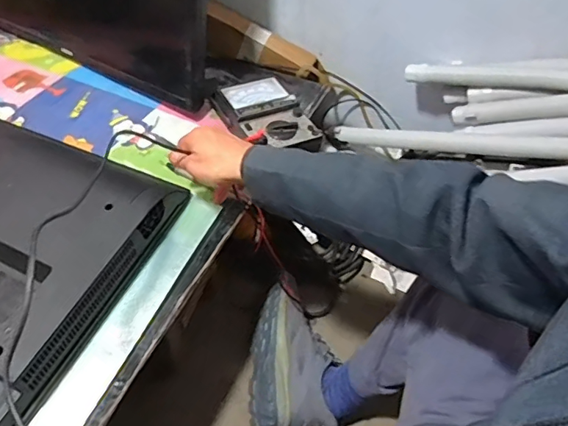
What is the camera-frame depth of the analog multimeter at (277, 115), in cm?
79.9
